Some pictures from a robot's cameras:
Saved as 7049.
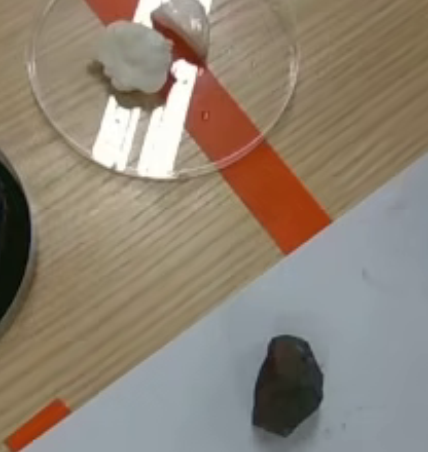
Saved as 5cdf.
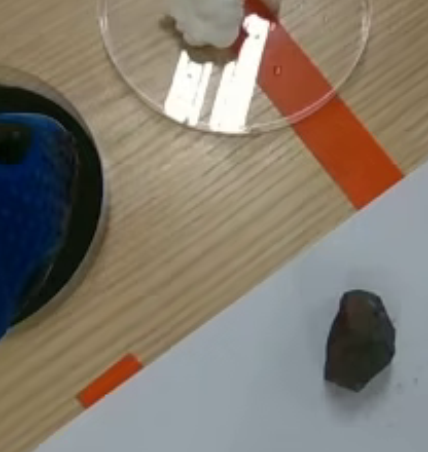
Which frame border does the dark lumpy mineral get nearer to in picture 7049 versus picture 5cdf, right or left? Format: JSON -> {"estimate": "left"}
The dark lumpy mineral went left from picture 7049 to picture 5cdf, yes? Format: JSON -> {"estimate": "no"}
